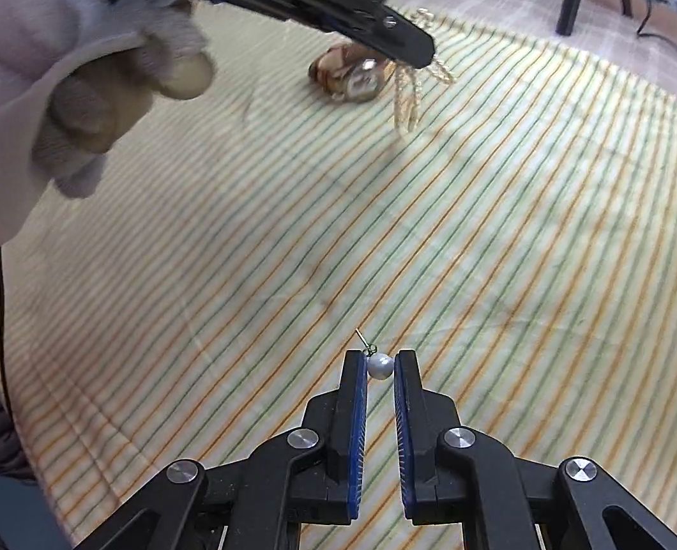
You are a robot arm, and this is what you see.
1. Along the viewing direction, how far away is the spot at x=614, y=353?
about 14.5 centimetres
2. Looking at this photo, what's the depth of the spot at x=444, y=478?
about 7.0 centimetres
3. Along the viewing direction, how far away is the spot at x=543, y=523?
about 6.0 centimetres
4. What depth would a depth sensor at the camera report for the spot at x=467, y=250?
about 18.4 centimetres
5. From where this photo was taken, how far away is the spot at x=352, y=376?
about 10.4 centimetres
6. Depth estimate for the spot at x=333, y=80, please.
about 24.6 centimetres
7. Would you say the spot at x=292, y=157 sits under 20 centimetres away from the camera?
no
